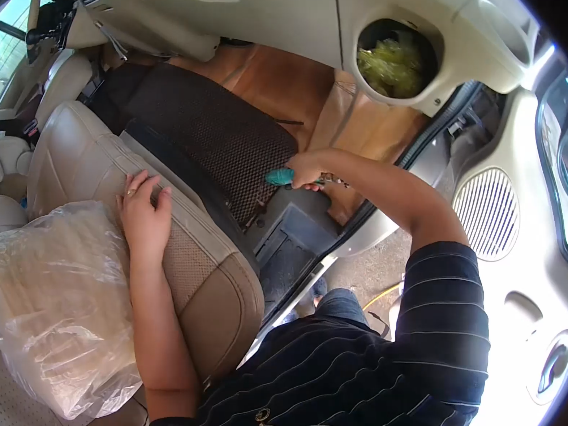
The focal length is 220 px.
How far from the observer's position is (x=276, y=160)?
2.307 ft

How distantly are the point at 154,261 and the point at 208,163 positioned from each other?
491 mm

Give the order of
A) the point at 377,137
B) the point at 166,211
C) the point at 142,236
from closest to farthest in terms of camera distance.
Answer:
1. the point at 142,236
2. the point at 166,211
3. the point at 377,137

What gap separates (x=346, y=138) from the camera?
19.76 inches

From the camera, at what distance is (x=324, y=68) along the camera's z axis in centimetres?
67.3

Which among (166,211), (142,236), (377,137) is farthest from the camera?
(377,137)

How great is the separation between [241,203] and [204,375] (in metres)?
0.496

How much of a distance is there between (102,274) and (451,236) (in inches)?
16.25

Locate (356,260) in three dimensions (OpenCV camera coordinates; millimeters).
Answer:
(439, 278, 1274)

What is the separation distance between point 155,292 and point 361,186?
0.313 meters

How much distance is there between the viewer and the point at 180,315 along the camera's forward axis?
0.842 feet

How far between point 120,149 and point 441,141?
0.725 metres

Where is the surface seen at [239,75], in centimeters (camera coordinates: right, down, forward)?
(-14.2, -48.8, 66.4)

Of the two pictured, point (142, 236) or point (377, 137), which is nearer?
point (142, 236)

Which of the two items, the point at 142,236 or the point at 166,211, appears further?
the point at 166,211

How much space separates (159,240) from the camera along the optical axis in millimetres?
235

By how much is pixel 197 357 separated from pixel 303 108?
0.716 meters

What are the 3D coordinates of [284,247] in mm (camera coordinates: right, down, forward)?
(4, 130, 839)

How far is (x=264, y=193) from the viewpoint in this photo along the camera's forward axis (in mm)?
675

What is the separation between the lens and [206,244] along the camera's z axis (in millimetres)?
268

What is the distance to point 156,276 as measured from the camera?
0.744 ft

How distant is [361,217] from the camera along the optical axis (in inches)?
22.35
